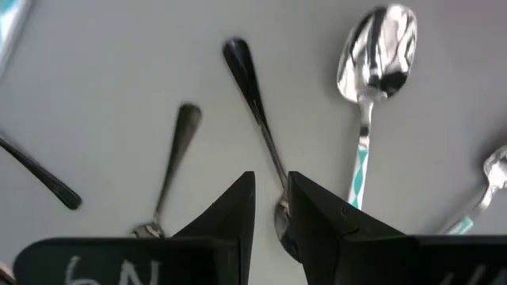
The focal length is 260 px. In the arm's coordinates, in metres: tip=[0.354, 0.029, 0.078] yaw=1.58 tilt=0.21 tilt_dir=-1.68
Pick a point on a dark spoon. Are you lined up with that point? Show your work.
Dark spoon: pixel (255, 103)
Where the gripper would land: (290, 130)
Offset right in the picture: about -0.025 m
Offset up in the picture: about 0.019 m
Picture right, in the arm's axes = (cos(yaw), sin(yaw)) = (cos(1.58), sin(1.58)) = (-0.009, 1.000)
Picture up, in the arm's axes = (-sin(yaw), cos(yaw)) = (-1.000, -0.009)
Move = offset right * picture right + offset up * picture up = -0.025 * (-0.009, 1.000) + 0.019 * (-1.000, -0.009) = (-0.019, -0.025) m
Target = tip + move = (0.354, 0.029) + (-0.019, -0.025) = (0.335, 0.004) m
Distance to move = sqrt((-0.019)^2 + (-0.025)^2) = 0.031 m
Lined up (within 0.02 m)? 0.031 >= 0.02, so no
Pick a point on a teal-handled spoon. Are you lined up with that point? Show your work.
Teal-handled spoon: pixel (372, 79)
Where the gripper would land: (290, 130)
Offset right in the picture: about 0.049 m
Offset up in the picture: about 0.038 m
Picture right, in the arm's axes = (cos(yaw), sin(yaw)) = (cos(1.58), sin(1.58)) = (-0.009, 1.000)
Picture up, in the arm's axes = (-sin(yaw), cos(yaw)) = (-1.000, -0.009)
Move = offset right * picture right + offset up * picture up = 0.049 * (-0.009, 1.000) + 0.038 * (-1.000, -0.009) = (-0.038, 0.049) m
Target = tip + move = (0.354, 0.029) + (-0.038, 0.049) = (0.316, 0.078) m
Distance to move = sqrt((-0.038)^2 + 0.049^2) = 0.062 m
Lined up (within 0.02 m)? 0.062 >= 0.02, so no
